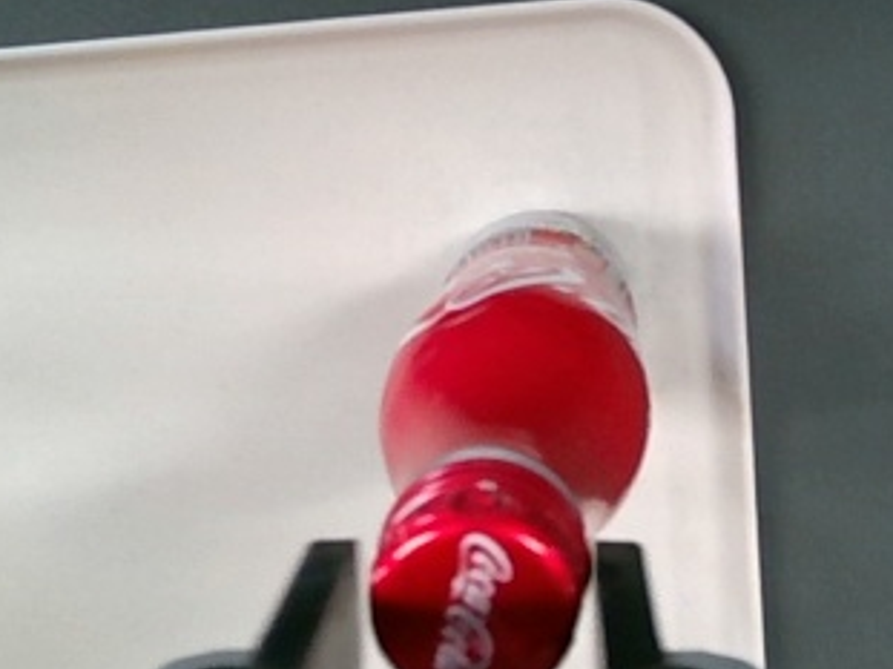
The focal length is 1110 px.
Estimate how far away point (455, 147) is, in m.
0.312
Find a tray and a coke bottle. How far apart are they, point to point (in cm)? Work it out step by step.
Tray: pixel (50, 314), depth ~ 32.1 cm
Coke bottle: pixel (518, 386), depth ~ 19.1 cm
Difference across the image ~ 13.7 cm
Depth difference = 32.1 - 19.1 = 13.0 cm
Straight-line distance = sqrt(difference across the image**2 + depth difference**2) = sqrt(13.7**2 + 13.0**2) = 18.9 cm
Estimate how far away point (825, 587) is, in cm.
32.5
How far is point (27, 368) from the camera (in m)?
0.323
